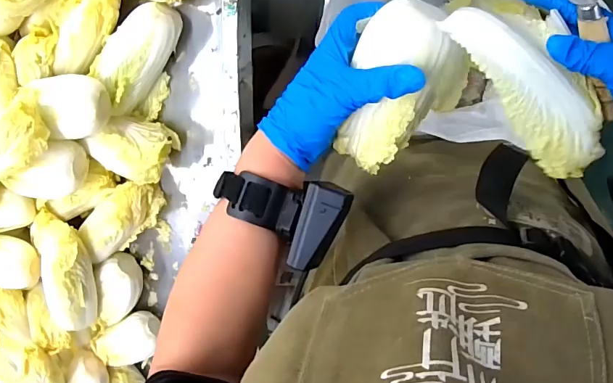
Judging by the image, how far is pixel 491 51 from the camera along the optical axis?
26.6cm

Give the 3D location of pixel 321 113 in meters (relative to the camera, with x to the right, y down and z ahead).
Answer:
(0.011, -0.056, 0.317)

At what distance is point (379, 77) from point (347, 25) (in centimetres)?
6.9

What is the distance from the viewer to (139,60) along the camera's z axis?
18.72 inches

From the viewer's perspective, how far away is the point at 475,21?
0.269m

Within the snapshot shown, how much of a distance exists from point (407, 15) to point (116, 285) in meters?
0.516

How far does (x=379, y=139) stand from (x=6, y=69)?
1.563ft

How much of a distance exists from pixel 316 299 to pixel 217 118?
1.107 feet

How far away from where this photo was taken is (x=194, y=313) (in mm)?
320

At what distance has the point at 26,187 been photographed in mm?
504

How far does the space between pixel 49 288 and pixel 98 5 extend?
0.366m

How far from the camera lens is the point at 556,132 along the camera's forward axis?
0.261m

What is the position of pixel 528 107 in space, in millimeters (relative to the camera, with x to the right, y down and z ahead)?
(143, -58, 262)

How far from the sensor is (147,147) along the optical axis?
0.498 meters

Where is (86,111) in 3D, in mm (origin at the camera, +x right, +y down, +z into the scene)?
(-247, -94, 453)

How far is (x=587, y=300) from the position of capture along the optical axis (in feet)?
0.619

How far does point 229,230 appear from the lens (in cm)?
33.2

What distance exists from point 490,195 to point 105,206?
0.451m
